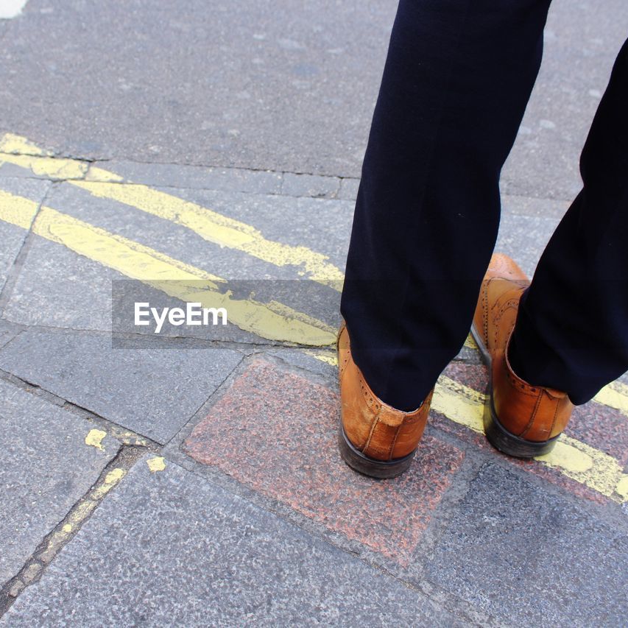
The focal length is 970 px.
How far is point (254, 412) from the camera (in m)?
1.068
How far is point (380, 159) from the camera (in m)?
0.855
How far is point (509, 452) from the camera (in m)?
1.044
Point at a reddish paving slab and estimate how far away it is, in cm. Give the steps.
Pixel: (311, 466)
Edges: (213, 407), (430, 519)
Apparent size = √((430 - 213)² + (519 - 407)²) = 244 px
True size ≈ 25.6 cm
Distance from the camera = focal length · true size / apparent size = 970 · 25.6 / 244 = 101.8 cm
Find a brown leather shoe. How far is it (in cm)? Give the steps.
Pixel: (508, 392)
Edges: (492, 255), (530, 456)
Apparent size = √((530 - 492)² + (456 - 255)²) = 205 px
True size ≈ 21.7 cm
Distance from the camera = focal length · true size / apparent size = 970 · 21.7 / 205 = 102.7 cm
